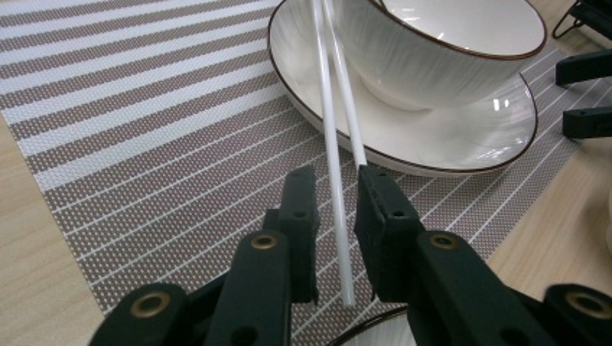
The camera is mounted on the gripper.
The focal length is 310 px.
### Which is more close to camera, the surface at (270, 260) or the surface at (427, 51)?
The surface at (270, 260)

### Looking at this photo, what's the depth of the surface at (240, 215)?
6.0 inches

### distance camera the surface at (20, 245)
4.9 inches

